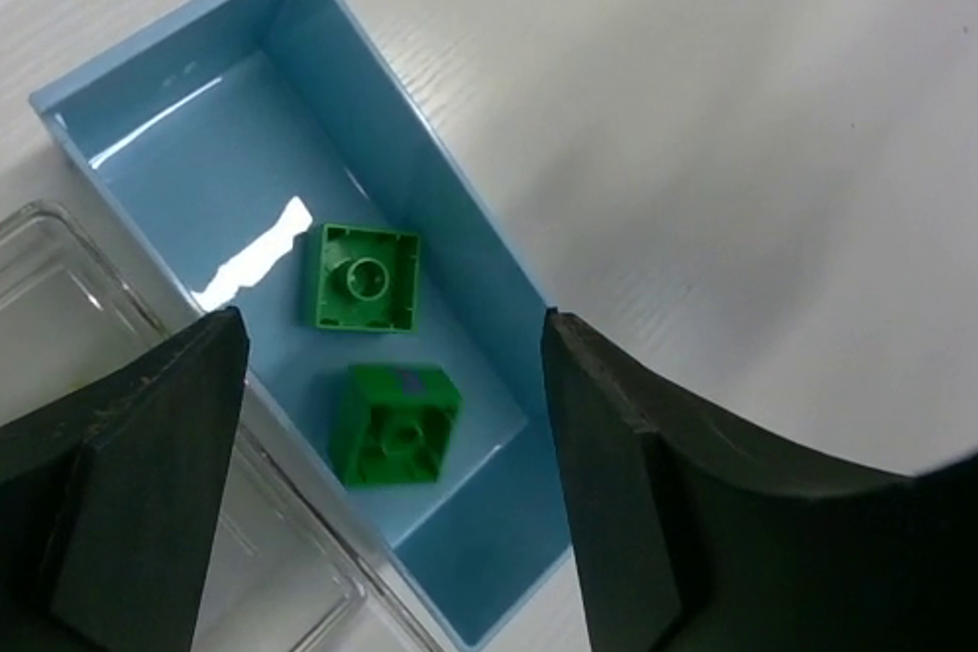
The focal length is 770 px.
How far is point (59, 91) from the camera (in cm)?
16.0
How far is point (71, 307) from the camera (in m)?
0.23
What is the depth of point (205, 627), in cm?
23.4
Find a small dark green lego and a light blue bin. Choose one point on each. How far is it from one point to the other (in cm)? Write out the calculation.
Small dark green lego: pixel (399, 409), depth ≈ 22.7 cm
Light blue bin: pixel (250, 122), depth ≈ 24.6 cm
Difference across the image ≈ 10.0 cm
Depth difference = 24.6 - 22.7 = 1.9 cm
Distance = √(difference across the image² + depth difference²) = √(10.0² + 1.9²) = 10.2 cm
